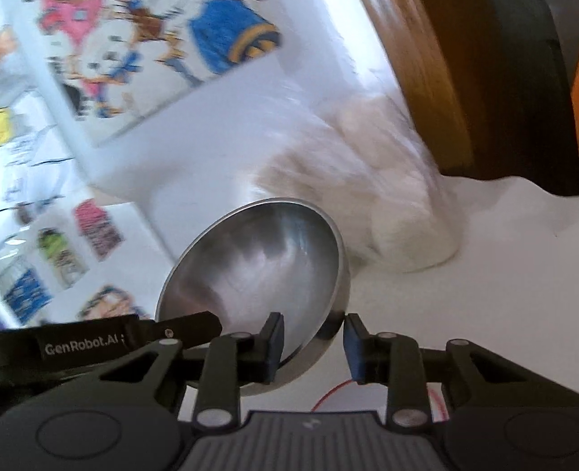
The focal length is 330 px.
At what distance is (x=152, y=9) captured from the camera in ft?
0.930

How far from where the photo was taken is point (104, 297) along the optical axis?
32.6cm

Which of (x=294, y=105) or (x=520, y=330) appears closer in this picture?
(x=520, y=330)

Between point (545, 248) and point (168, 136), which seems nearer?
point (545, 248)

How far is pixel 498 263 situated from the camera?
0.812ft

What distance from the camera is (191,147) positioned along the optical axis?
0.346m

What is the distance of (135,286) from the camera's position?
342 millimetres

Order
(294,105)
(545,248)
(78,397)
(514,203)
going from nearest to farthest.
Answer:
(78,397) → (545,248) → (514,203) → (294,105)

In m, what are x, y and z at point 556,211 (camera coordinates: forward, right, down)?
(0.247, 0.259, -0.025)

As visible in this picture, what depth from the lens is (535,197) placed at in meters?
0.273

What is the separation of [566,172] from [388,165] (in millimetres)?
449

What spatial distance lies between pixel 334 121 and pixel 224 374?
25.7 centimetres

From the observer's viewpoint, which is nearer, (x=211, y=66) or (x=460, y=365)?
(x=460, y=365)

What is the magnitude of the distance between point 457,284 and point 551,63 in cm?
41.5

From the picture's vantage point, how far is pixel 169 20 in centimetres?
29.6

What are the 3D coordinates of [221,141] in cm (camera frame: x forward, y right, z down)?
(36.1, -7.7, -10.5)

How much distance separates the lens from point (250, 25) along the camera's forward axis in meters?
0.343

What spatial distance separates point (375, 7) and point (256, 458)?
42.8 cm

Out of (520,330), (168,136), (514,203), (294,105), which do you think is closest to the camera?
(520,330)

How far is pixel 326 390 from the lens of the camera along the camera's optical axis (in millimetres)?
241

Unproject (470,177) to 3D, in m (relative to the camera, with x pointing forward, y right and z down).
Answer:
(0.386, 0.237, -0.078)

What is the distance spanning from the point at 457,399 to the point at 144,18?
405 mm

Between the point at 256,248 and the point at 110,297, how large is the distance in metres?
0.227
